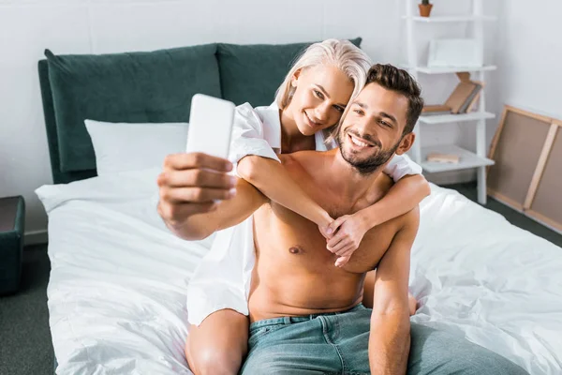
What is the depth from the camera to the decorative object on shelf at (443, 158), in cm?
398.8
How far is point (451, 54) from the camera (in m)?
3.924
